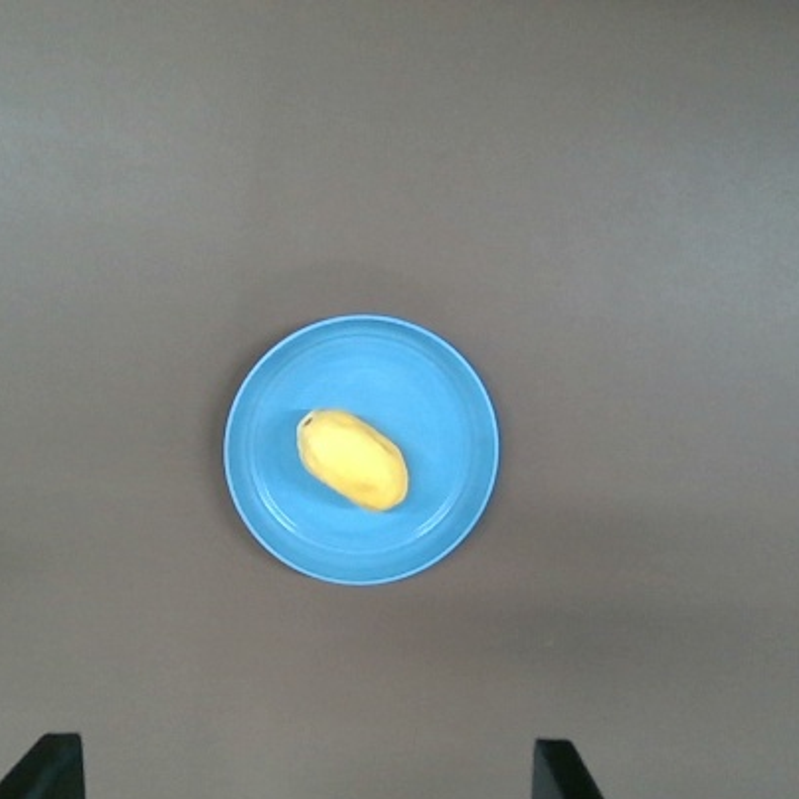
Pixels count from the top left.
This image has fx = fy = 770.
In the camera view, which horizontal direction from the plate at (374, 366) is the gripper in?
=> left
Determine whether the gripper, moving straight ahead, would miss the yellow potato at (345, 453) by more than 2 cm. Is it so? True or false?
=> true
